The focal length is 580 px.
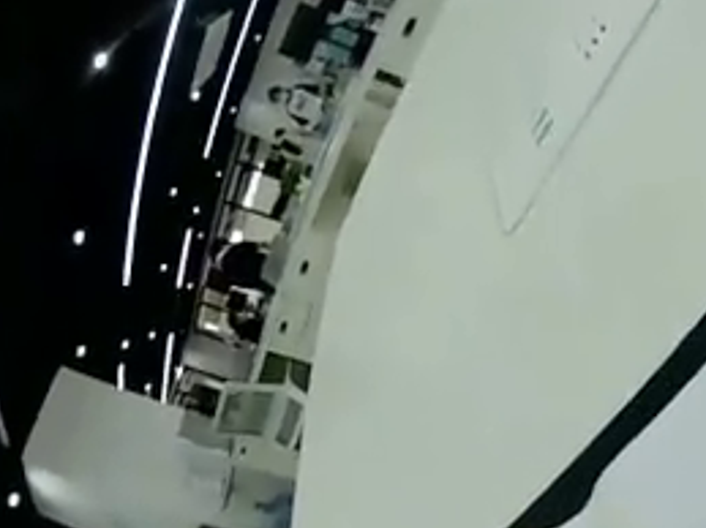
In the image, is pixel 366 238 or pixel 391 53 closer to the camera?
pixel 366 238

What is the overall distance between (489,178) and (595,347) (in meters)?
0.152

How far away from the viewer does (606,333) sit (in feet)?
0.445

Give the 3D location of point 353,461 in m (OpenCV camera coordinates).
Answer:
(-0.003, 0.130, 0.368)

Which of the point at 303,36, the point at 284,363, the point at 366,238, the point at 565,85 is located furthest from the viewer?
the point at 303,36

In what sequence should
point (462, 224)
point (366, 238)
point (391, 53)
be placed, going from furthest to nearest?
point (391, 53), point (366, 238), point (462, 224)

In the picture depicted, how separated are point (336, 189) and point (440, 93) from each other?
91.52 inches

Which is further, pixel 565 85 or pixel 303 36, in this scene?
pixel 303 36

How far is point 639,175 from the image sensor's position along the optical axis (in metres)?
0.143

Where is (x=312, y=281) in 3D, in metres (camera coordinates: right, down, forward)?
(-0.182, 0.077, 2.552)

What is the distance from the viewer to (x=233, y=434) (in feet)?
10.535

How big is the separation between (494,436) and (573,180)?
0.091m

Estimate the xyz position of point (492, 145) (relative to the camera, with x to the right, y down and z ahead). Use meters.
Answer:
(0.071, -0.063, 0.291)

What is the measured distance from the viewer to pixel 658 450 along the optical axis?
0.293 ft

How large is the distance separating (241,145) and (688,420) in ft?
19.401

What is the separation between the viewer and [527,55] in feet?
0.927

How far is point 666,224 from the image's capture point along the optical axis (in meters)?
0.125

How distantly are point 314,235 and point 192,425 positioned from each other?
1782 millimetres

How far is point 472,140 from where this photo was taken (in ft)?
1.090

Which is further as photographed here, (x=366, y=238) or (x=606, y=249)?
(x=366, y=238)

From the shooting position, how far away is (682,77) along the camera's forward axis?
0.135 meters

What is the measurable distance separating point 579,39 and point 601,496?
7.57 inches

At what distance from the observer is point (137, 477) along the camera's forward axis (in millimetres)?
3874
